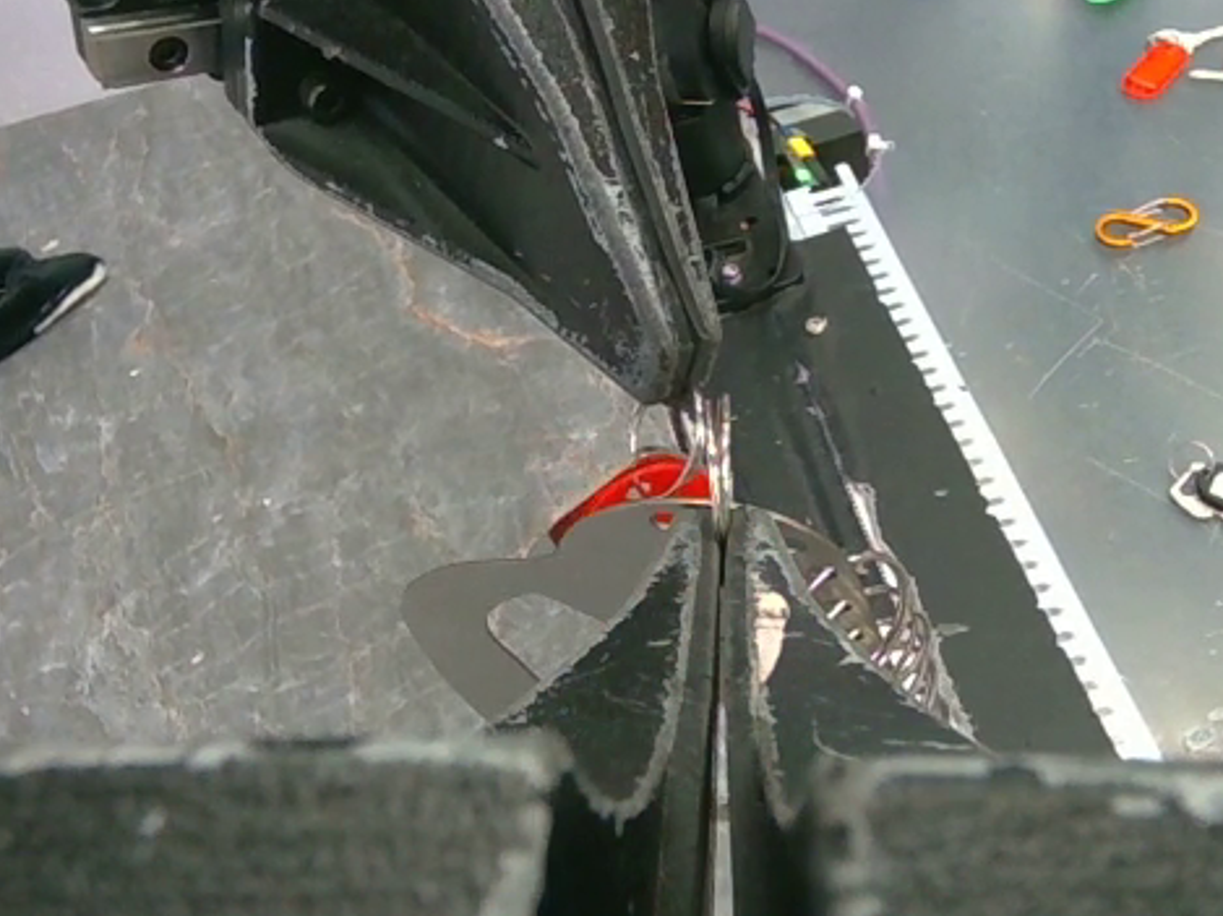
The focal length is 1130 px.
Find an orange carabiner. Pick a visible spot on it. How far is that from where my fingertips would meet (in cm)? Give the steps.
Where the fingertips would meet: at (722, 536), depth ≈ 14.9 cm
Orange carabiner: at (1130, 228), depth ≈ 56.0 cm
Ahead = object depth - fingertip depth = 56.0 - 14.9 = 41.1 cm
Right of the fingertips ≈ 19.7 cm
Down from the fingertips ≈ -10.2 cm
Distance = √(ahead² + right² + down²) = √(41.1² + 19.7² + (-10.2)²) = 46.7 cm
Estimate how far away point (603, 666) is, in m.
0.095
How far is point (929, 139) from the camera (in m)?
0.625
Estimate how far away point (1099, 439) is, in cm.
48.7
